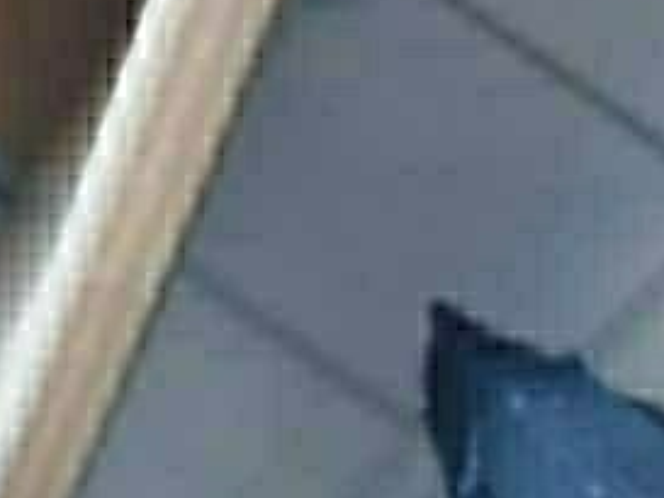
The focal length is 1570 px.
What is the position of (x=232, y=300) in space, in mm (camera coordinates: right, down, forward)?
(-70, 36, 1089)

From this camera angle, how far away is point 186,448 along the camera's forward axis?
1.169 metres

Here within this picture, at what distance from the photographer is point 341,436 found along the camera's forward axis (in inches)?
44.29

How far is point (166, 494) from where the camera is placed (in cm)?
119.9

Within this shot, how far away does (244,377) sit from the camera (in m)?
1.120

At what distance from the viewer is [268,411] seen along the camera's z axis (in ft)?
3.709

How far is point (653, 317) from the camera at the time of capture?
1.004 metres

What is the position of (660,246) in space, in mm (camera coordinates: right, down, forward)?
(201, -1, 976)

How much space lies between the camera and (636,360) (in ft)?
3.362

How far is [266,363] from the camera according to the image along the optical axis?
110.8 cm

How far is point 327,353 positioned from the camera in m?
1.089

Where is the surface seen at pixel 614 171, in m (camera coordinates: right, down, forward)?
(0.170, -0.047, 0.960)
